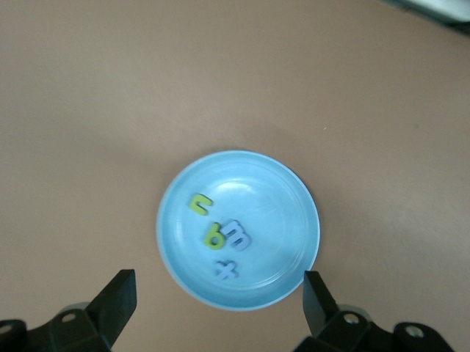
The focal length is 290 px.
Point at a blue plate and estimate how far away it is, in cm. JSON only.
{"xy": [239, 225], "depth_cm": 36.4}
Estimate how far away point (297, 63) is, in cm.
35.5
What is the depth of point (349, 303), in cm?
36.9
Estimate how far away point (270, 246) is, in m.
0.37
